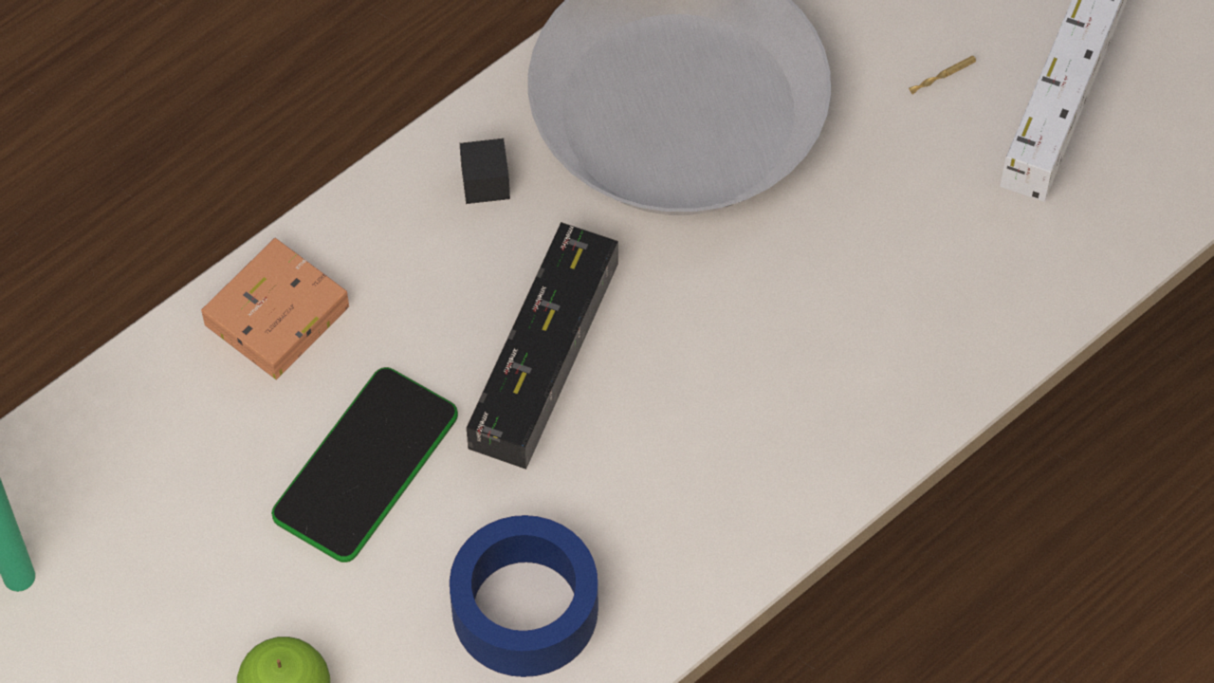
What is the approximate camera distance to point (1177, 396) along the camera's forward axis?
11.199 feet

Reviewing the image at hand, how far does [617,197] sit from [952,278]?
0.27 meters

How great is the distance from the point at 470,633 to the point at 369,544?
0.13 metres

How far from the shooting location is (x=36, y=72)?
3610mm

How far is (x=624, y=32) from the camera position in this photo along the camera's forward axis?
266.1 cm

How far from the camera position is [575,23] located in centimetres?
263.6

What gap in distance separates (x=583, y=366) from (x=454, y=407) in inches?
4.17

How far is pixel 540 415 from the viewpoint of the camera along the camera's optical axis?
2456 mm

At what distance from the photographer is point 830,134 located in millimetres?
2619

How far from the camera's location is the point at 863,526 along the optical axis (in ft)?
8.04

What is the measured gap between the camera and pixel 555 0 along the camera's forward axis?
11.992 ft

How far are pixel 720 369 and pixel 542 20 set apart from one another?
119.9 centimetres

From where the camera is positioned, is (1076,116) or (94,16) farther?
(94,16)

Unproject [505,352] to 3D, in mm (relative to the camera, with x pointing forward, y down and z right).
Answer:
(2481, 8, -77)

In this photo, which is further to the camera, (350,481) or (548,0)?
(548,0)

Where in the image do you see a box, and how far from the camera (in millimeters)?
(275, 308), 2512 millimeters

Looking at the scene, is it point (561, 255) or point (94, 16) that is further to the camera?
point (94, 16)

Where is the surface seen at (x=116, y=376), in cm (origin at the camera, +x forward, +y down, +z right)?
(251.4, 2.7, -37.7)
